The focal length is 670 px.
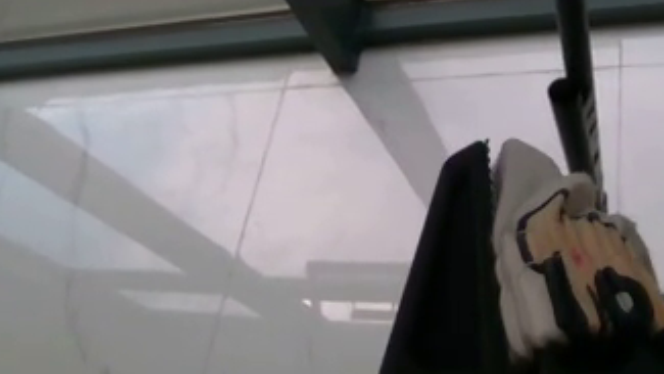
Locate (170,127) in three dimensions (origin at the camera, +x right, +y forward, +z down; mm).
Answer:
(-391, 1746, -147)

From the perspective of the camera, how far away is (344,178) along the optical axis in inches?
57.87

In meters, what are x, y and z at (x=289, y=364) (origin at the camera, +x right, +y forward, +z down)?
(-0.077, 1.320, 0.343)

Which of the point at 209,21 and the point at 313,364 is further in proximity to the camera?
the point at 209,21

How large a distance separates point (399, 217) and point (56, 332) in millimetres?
811

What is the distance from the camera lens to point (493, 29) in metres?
1.480

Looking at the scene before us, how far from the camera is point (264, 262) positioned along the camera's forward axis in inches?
57.10

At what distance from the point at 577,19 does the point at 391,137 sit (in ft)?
3.603

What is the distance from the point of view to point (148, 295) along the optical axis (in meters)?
1.534

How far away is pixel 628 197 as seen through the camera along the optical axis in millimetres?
1191

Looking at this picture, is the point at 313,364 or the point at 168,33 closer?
the point at 313,364

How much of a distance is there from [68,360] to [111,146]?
542 millimetres

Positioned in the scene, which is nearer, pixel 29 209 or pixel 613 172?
pixel 613 172

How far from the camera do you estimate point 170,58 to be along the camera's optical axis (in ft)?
6.042

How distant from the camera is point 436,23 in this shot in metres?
1.515

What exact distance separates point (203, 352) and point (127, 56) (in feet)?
2.896

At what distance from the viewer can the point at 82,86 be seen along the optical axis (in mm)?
1953

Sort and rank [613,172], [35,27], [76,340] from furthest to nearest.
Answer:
1. [35,27]
2. [76,340]
3. [613,172]

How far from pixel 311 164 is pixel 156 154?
43.1cm

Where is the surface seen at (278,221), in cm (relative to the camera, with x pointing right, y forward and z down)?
(-10.8, 148.7, 7.6)

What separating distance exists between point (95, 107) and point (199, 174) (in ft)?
1.466

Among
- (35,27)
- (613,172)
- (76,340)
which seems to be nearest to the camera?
(613,172)

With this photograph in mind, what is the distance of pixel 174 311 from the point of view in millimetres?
1485
